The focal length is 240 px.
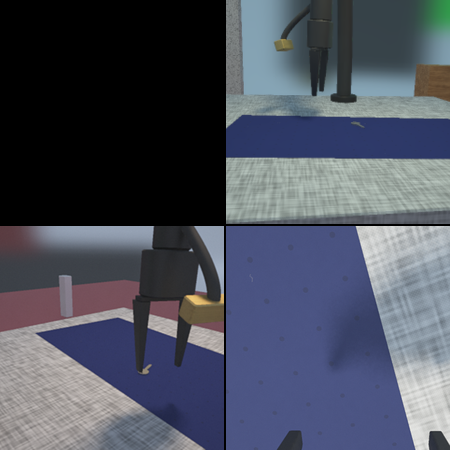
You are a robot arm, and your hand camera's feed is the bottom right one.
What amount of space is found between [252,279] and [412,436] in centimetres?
16.2

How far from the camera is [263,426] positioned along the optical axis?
0.194 meters

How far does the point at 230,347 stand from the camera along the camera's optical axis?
17.6cm

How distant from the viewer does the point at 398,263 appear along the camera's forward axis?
0.149 meters

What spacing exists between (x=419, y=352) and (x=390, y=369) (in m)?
0.024

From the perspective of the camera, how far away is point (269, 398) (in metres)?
0.186

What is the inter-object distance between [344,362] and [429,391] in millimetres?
67

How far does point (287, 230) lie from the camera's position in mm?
150

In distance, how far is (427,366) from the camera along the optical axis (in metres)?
0.168

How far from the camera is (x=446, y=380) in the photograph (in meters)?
0.170

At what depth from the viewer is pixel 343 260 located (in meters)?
0.152

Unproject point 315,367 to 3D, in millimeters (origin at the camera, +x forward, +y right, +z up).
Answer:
(175, -15, -21)

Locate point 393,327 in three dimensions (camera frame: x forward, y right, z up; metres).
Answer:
(0.162, 0.038, 0.007)

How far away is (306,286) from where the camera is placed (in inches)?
6.25

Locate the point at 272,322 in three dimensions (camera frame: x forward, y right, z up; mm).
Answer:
(168, -44, 10)
